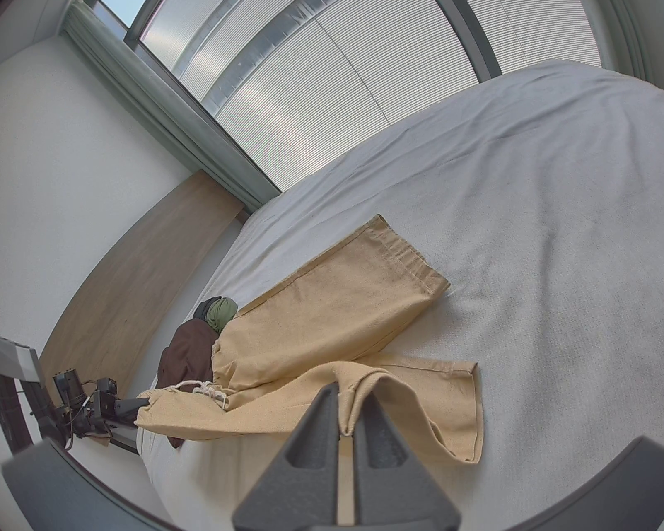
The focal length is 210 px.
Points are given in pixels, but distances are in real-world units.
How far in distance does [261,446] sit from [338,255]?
330 millimetres

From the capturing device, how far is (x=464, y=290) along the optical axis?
202mm

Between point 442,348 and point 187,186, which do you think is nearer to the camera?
point 442,348

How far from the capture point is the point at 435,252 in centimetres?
26.2

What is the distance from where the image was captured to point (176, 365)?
460mm

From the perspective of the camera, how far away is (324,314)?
1.025 feet

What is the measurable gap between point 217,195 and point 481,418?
5.074ft

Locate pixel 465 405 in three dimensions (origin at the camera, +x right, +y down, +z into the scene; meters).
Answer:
(0.108, 0.115, 0.137)

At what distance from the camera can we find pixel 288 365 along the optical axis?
246 millimetres

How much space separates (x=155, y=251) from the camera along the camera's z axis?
2.936ft

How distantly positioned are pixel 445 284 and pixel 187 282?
1167 mm

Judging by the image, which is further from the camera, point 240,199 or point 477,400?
point 240,199

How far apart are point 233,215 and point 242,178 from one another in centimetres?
24.1

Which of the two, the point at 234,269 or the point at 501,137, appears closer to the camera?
the point at 501,137

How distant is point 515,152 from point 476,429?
1.371 feet

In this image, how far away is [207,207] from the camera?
119.9cm

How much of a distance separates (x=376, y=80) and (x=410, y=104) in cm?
21.4

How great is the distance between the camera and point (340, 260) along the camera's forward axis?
1.249ft

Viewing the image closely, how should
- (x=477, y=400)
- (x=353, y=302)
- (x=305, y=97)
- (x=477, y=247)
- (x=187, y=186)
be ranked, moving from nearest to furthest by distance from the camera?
(x=477, y=400)
(x=477, y=247)
(x=353, y=302)
(x=305, y=97)
(x=187, y=186)

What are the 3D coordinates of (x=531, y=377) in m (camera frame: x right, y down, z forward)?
(0.154, 0.087, 0.114)

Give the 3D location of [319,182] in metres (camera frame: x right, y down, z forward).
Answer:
(-0.053, -0.351, 0.880)

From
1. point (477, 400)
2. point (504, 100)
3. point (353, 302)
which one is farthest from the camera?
point (504, 100)

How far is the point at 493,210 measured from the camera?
240mm
